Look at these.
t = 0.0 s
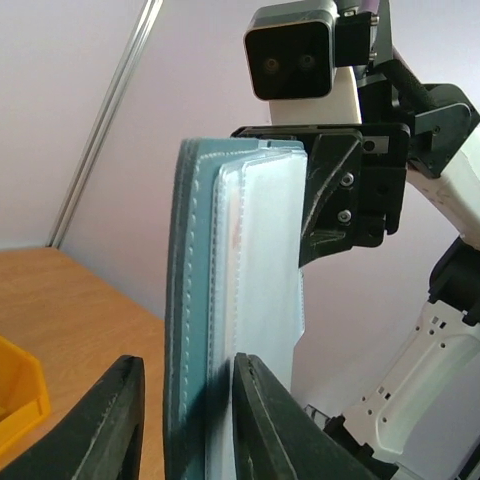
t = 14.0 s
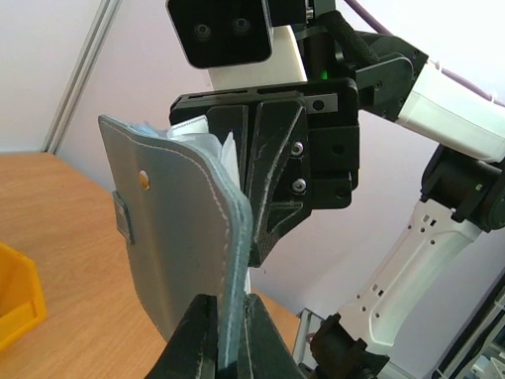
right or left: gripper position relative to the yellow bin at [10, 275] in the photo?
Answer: right
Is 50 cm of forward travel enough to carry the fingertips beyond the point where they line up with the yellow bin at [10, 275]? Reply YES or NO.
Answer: YES
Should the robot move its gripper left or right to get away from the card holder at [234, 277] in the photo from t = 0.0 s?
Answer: left
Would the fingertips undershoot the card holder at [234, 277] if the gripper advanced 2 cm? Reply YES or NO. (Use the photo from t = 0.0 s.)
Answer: NO
